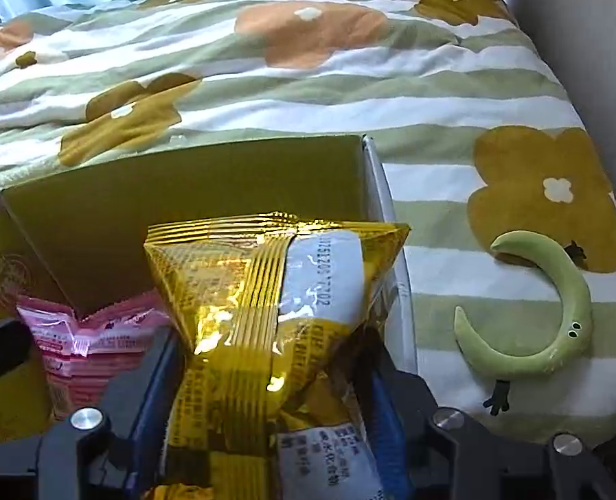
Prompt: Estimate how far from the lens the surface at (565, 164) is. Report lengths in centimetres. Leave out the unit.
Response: 53.6

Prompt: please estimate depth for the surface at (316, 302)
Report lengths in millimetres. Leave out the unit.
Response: 103

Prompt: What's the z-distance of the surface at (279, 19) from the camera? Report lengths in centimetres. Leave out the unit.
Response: 73.3

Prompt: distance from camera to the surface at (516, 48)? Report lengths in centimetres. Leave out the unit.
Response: 67.7

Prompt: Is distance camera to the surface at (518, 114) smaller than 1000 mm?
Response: yes

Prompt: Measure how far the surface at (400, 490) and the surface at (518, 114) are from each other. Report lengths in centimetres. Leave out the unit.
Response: 66.4

